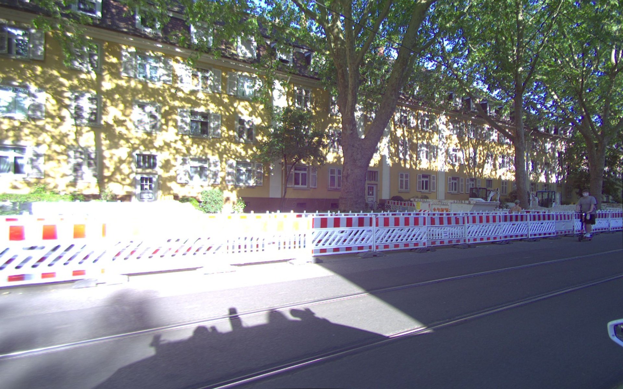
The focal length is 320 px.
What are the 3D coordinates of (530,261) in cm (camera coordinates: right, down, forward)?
(518, 149, 764)

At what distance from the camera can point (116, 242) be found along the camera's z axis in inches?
300

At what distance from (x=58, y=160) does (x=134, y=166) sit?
3521 mm

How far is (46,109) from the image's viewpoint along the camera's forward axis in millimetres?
16808

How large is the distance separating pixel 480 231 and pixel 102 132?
19694 mm

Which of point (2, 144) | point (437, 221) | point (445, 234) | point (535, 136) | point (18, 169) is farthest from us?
point (535, 136)

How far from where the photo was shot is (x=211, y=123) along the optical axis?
68.9 feet

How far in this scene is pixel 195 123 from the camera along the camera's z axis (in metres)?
20.8

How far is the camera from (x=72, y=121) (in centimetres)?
1726

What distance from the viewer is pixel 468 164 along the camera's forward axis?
1383 inches

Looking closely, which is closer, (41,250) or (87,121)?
(41,250)

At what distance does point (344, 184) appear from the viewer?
1258cm

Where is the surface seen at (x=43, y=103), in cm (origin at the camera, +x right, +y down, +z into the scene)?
(-1415, -470, 1671)

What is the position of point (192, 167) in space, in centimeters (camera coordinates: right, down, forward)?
(-791, -182, 2082)

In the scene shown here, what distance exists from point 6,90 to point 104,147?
4779 millimetres

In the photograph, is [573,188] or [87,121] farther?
[573,188]

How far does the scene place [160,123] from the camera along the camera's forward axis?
1950 cm

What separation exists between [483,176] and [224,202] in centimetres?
2961

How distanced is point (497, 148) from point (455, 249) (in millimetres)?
34189

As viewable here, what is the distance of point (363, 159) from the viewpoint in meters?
12.7

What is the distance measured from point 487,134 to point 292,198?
26.7 m

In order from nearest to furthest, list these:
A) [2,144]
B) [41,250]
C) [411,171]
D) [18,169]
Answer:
[41,250] < [2,144] < [18,169] < [411,171]

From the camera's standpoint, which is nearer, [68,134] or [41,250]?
[41,250]
